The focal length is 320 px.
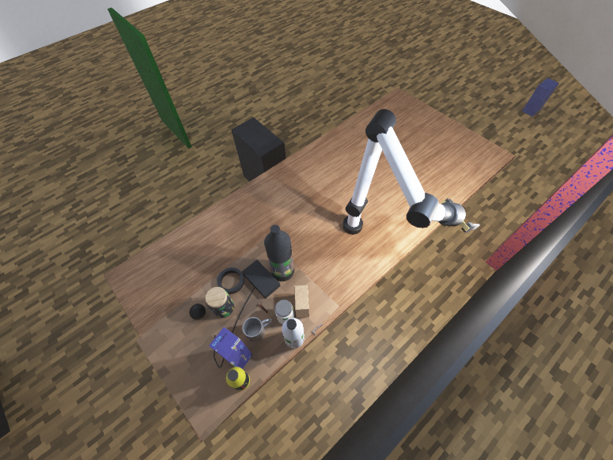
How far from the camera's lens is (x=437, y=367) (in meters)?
0.923

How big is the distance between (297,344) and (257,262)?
0.351m

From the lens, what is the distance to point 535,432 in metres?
1.669

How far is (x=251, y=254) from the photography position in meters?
1.308

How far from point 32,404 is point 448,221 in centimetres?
232.6

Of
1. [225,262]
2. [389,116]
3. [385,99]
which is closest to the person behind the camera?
[389,116]

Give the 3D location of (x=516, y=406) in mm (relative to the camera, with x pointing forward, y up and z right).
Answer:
(1732, -946, 1124)

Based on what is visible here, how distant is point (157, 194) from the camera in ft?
8.365

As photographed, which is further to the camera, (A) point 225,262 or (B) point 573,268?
(B) point 573,268

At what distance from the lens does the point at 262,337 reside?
1.127 metres

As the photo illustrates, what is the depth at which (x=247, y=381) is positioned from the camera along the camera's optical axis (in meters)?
1.027

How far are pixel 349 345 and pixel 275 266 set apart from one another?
1.021m

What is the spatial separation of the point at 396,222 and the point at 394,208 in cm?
7.4

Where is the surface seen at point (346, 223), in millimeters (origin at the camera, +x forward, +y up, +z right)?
(1338, 27, 162)

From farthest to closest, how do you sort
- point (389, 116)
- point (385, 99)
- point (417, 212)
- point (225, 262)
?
point (385, 99) > point (225, 262) > point (389, 116) > point (417, 212)

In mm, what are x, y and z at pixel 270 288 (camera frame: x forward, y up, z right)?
(1194, -219, -133)

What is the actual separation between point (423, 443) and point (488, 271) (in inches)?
44.55

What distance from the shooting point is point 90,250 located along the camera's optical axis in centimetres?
228.9

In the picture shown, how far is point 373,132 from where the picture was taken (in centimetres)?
89.0

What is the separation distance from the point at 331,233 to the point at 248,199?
1.345 feet

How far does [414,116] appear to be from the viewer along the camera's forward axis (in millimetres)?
1732

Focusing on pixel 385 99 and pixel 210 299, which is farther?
pixel 385 99

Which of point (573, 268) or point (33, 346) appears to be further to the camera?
point (573, 268)
